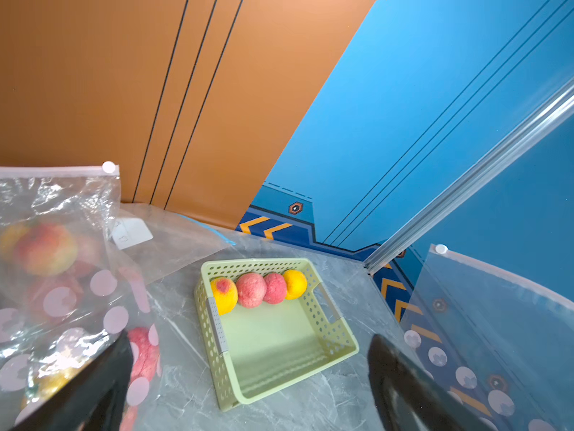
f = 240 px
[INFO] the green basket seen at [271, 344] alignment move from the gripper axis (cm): right 3.6, down 34.9
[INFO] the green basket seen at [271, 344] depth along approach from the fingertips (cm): 25.2
